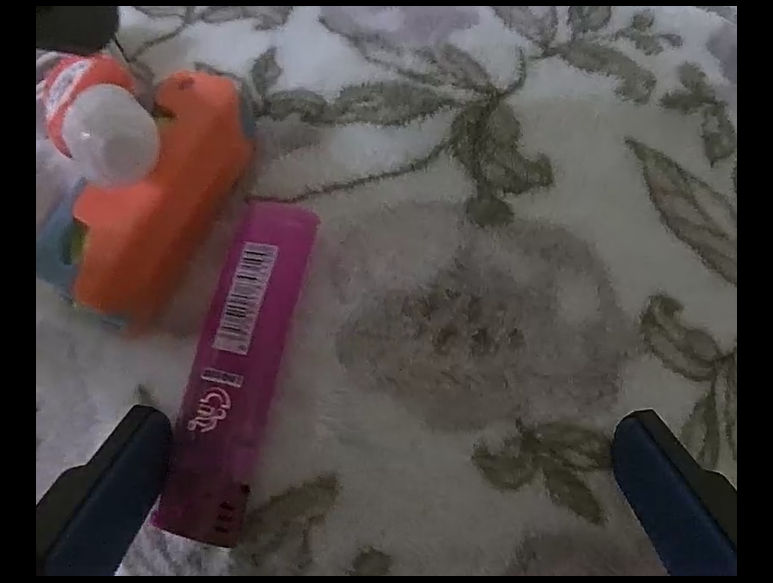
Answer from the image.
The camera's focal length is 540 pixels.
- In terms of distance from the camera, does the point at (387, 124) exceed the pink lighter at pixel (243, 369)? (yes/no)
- yes
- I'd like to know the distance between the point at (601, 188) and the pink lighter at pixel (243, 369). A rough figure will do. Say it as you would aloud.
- eleven centimetres
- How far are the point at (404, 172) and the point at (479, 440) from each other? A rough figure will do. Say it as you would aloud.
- seven centimetres
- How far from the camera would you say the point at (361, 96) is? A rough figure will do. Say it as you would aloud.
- fifteen centimetres
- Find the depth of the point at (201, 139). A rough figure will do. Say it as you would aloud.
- twelve centimetres
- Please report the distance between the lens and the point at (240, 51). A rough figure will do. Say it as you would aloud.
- sixteen centimetres
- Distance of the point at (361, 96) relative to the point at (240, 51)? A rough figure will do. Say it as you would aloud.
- five centimetres
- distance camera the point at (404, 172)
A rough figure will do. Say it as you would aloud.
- fourteen centimetres
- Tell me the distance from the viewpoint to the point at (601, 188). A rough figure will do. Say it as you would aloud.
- fourteen centimetres
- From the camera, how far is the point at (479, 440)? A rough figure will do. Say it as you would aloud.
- twelve centimetres
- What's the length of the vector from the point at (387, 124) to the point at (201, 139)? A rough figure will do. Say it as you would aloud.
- five centimetres
